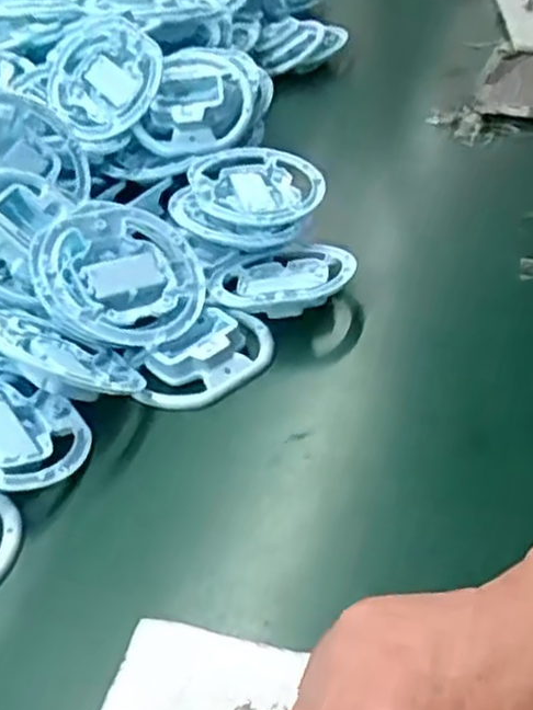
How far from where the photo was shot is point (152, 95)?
690 millimetres

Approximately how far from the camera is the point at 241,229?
0.62 metres

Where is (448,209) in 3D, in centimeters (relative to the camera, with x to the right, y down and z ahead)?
(19.3, -15.2, 84.8)

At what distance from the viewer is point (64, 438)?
0.52m

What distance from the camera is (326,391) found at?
519mm

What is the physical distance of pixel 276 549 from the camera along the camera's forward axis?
42.7 centimetres

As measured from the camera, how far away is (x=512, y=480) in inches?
17.94

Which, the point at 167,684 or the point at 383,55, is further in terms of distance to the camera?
the point at 383,55

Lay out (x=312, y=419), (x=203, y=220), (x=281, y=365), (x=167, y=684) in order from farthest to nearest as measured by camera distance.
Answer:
1. (x=203, y=220)
2. (x=281, y=365)
3. (x=312, y=419)
4. (x=167, y=684)

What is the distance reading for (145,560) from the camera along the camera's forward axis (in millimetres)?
428

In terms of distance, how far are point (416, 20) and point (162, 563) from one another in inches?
38.30

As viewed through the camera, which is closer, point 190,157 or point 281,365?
point 281,365

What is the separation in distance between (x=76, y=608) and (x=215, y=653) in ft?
0.26

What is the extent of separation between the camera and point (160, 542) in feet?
1.44

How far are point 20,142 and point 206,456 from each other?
0.978ft

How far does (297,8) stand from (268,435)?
796 mm

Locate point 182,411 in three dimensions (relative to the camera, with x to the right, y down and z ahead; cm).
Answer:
(-5.4, 3.9, 53.1)

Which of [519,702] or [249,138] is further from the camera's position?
[249,138]

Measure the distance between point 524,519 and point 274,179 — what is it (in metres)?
0.36

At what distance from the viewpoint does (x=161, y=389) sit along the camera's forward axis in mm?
548

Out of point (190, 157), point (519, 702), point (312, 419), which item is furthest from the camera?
point (190, 157)

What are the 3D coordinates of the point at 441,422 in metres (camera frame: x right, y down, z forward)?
(0.110, 0.043, 0.488)

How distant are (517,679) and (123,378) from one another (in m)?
0.37
